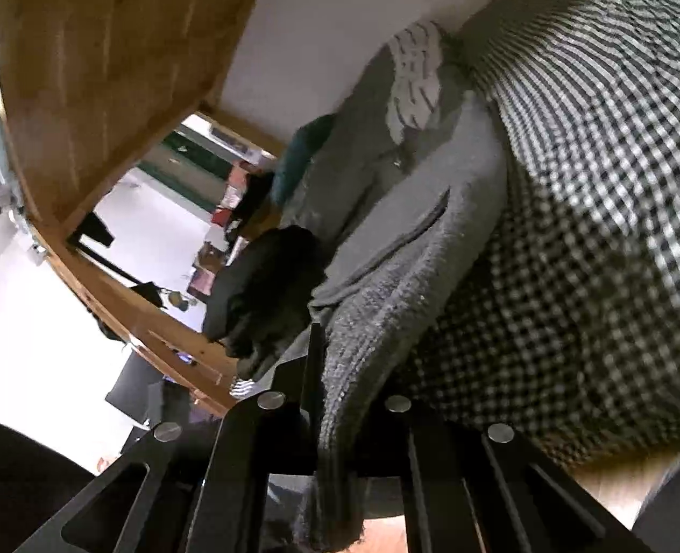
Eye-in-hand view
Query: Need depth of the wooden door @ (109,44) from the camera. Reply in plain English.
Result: Seen from the camera, the wooden door @ (109,44) lies at a depth of 59.6 cm.
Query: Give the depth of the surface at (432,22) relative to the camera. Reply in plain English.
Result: The depth of the surface at (432,22) is 96.5 cm.
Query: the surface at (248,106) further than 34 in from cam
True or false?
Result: true
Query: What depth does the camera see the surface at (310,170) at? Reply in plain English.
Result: The estimated depth of the surface at (310,170) from the camera is 120.2 cm.
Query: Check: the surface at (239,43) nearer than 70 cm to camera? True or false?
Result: false
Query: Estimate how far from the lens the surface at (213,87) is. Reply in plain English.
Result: Looking through the camera, the surface at (213,87) is about 142.2 cm away.
